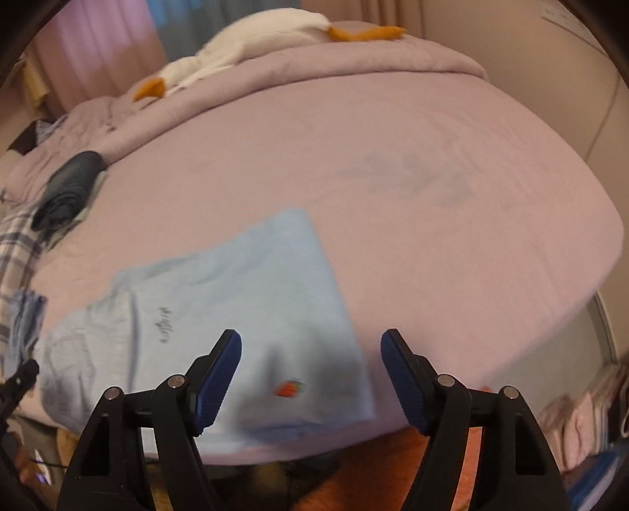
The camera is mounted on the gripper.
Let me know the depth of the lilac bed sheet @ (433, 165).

25.6 centimetres

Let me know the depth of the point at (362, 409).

15.2 centimetres

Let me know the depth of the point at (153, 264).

23.9 centimetres

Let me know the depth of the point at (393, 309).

18.4 centimetres

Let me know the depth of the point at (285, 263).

21.9 centimetres

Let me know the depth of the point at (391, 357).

10.0 centimetres

